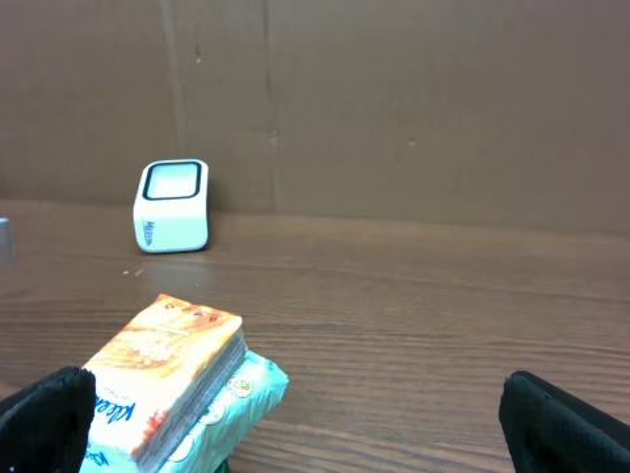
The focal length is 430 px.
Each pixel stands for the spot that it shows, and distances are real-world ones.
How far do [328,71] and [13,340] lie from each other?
46.3 cm

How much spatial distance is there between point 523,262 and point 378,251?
17.2 cm

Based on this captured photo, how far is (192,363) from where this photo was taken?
179mm

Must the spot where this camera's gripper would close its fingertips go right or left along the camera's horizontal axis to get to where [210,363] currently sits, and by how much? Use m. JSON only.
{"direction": "left", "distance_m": 0.042}

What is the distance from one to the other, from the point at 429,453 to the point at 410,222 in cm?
37.8

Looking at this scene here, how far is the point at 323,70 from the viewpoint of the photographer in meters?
0.553

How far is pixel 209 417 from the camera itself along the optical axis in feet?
0.591

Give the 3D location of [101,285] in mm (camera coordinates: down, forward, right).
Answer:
(56, 470, -241)

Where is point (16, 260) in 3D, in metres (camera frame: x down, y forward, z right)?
(0.031, 0.520, -0.377)

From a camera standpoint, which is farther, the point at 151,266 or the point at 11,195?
the point at 11,195

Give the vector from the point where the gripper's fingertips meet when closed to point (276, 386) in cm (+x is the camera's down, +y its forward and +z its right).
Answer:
(4.0, 11.5, -1.6)

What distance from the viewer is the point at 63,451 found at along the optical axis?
83 millimetres

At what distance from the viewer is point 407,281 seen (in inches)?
18.91

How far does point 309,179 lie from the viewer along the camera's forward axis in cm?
61.9

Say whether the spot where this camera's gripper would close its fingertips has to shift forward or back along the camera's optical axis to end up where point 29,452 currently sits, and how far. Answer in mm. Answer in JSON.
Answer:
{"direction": "back", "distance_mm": 22}

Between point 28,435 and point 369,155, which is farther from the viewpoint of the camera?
point 369,155

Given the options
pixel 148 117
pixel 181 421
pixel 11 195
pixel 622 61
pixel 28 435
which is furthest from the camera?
pixel 11 195

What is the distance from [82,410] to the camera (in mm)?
90

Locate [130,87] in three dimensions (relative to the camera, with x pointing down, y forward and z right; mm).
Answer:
(-217, 607, -269)

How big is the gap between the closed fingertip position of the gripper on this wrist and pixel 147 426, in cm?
9.4

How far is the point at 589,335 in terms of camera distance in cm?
39.7

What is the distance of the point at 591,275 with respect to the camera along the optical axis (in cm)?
49.3

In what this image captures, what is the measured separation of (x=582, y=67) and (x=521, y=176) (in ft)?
0.461

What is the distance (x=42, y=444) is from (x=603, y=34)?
2.023ft

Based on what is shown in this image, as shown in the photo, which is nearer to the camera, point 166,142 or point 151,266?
point 151,266

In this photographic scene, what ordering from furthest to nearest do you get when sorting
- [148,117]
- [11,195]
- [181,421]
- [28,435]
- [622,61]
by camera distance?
[11,195], [148,117], [622,61], [181,421], [28,435]

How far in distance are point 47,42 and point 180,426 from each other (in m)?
0.656
